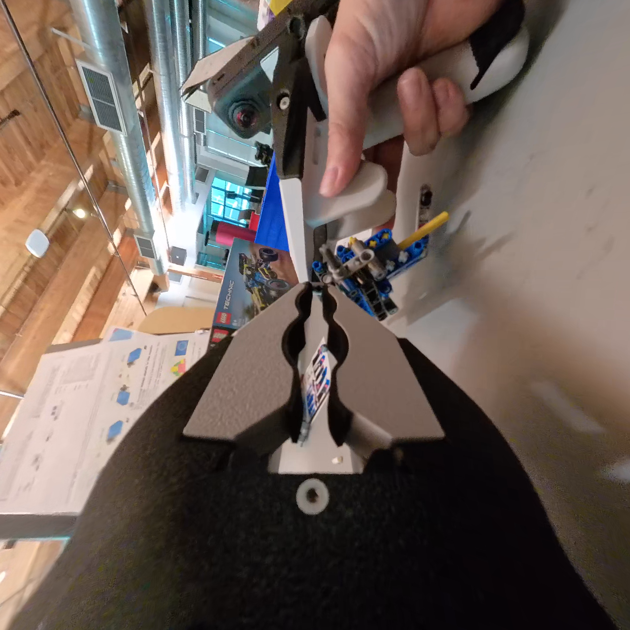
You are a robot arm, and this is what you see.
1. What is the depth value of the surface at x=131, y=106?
It's roughly 3.345 m from the lens.
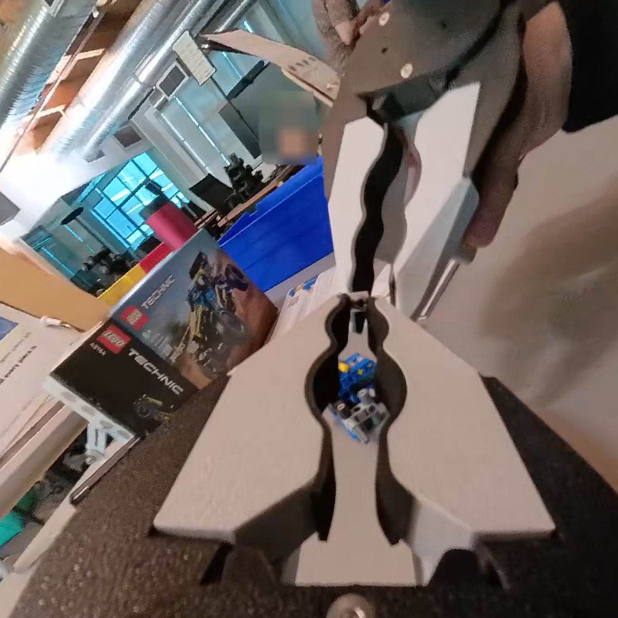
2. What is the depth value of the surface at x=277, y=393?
It's roughly 0.091 m from the lens.
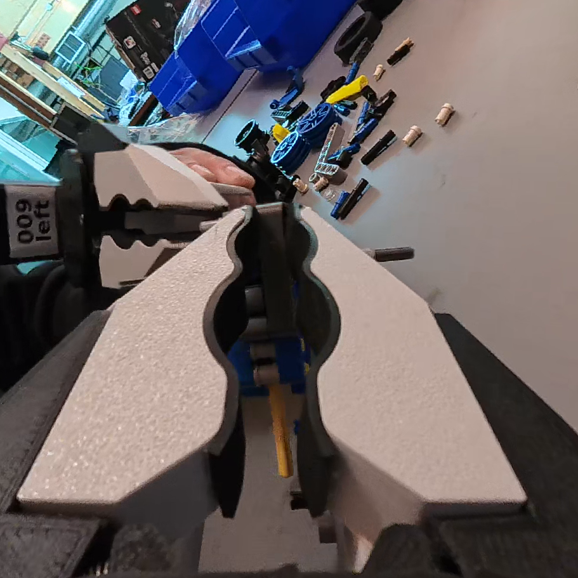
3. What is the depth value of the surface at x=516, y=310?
It's roughly 0.162 m from the lens.
